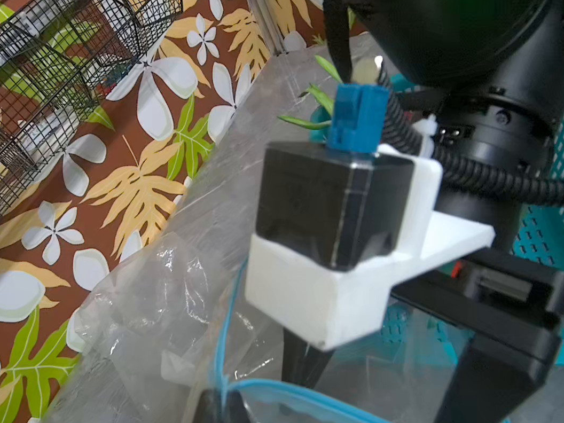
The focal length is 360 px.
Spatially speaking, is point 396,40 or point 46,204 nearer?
point 396,40

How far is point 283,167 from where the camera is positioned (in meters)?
0.094

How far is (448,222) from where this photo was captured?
0.460 feet

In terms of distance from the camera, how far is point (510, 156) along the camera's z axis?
15.6 centimetres

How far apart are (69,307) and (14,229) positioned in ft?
0.527

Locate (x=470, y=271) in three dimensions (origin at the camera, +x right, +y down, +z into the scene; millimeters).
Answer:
(65, 20, 142)

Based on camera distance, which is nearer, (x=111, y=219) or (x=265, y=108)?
(x=111, y=219)

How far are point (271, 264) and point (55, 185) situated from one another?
0.577 metres

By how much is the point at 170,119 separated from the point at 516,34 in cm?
67.9

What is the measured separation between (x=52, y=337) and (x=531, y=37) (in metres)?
0.677

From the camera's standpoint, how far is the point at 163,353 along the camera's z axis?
0.501 meters

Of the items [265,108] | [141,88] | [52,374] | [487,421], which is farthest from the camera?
[265,108]

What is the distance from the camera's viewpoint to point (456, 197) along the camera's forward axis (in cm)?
15.5

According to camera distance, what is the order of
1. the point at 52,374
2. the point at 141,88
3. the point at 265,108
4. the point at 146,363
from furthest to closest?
the point at 265,108, the point at 141,88, the point at 52,374, the point at 146,363

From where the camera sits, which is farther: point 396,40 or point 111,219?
point 111,219

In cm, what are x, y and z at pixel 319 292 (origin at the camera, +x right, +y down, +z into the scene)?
(0.8, 1.8, 8.8)

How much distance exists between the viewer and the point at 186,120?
0.763 m

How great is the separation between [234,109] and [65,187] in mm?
467

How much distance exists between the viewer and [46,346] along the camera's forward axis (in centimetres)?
54.3

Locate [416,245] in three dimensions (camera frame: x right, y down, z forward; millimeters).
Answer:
(35, 9, 105)

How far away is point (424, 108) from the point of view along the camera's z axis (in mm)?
182

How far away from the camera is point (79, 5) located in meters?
0.536

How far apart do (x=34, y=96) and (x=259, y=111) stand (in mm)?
463
